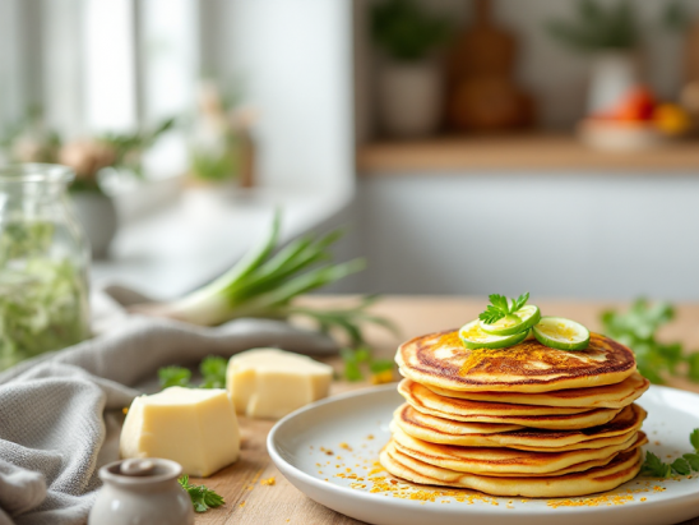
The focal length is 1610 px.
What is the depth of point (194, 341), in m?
1.10
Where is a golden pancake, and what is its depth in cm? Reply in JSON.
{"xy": [515, 483], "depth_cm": 81.5}
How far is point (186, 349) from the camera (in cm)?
109.2
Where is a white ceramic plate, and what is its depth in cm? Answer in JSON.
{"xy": [513, 516], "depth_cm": 76.1}
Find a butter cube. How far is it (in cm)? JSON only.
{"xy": [184, 429], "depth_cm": 88.3}
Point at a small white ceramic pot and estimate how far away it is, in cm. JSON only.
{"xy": [140, 514], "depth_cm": 75.1}
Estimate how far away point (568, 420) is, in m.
0.82
